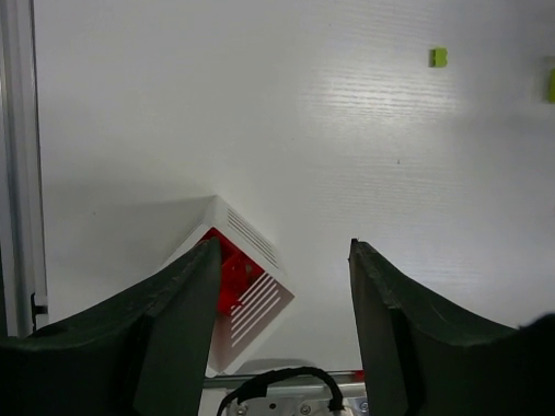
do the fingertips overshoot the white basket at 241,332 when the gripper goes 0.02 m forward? no
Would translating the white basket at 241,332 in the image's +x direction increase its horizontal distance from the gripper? no
